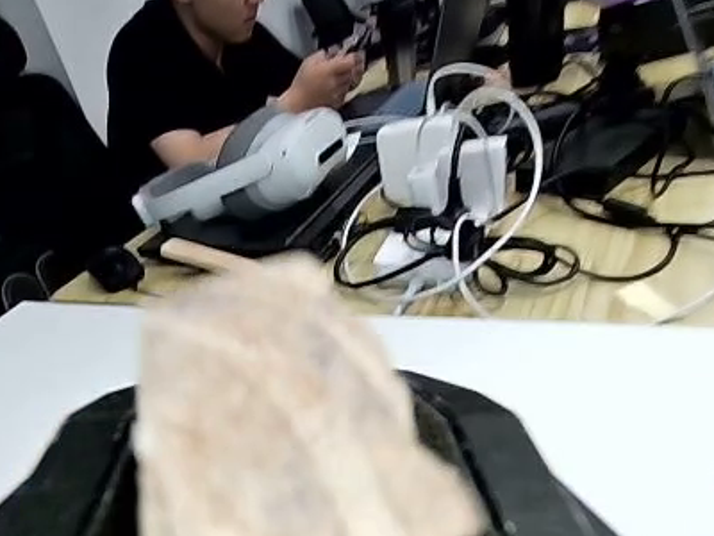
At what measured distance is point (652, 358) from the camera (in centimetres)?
35.9

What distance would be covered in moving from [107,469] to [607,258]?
494 mm

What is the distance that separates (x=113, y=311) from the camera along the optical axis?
577 mm

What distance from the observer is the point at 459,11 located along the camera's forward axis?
0.937 m

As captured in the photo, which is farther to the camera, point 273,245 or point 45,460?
point 273,245

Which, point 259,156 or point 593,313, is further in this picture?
point 259,156

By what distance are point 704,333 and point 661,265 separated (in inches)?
3.98

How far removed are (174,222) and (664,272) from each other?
1.880ft

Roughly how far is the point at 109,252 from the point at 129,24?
25.08 inches

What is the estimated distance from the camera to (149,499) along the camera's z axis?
2.23 inches

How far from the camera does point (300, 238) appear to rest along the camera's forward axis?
611 millimetres

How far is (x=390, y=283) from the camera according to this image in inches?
20.03

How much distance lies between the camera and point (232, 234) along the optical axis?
65.8 cm

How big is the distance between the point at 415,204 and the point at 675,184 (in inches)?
9.69

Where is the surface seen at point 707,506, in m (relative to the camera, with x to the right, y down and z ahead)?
(0.164, 0.112, 0.261)

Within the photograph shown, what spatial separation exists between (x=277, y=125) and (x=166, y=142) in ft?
1.445

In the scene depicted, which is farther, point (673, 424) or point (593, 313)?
point (593, 313)

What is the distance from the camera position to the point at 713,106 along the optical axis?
2.089 feet

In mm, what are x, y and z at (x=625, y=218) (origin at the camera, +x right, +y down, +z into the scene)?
(238, -40, 532)

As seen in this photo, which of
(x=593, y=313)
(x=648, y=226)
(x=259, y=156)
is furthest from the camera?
(x=259, y=156)

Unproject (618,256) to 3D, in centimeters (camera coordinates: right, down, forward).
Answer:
(21.6, -0.7, 49.0)

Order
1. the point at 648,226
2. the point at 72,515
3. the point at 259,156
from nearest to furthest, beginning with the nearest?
the point at 72,515 → the point at 648,226 → the point at 259,156

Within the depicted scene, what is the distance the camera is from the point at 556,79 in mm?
1037
